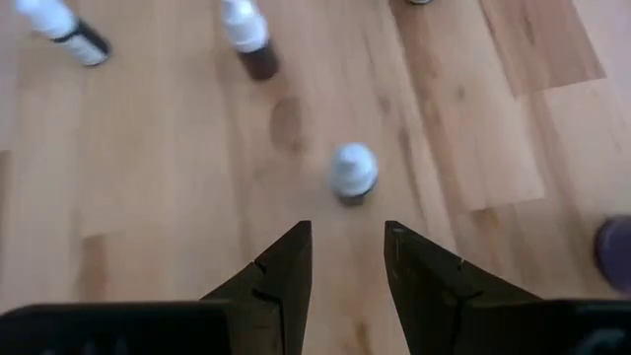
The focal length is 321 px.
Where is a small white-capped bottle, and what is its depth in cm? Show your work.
Position in the image: (353, 171)
Edges: (329, 174), (378, 174)
Span in pixels = 378 − 329 = 49 px
Actual span ≈ 1.8 cm
Distance = focal length × actual span / span in pixels = 321 × 1.8 / 49 = 11.8 cm
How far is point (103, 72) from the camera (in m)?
0.181
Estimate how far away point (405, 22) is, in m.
0.168
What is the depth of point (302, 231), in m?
0.096
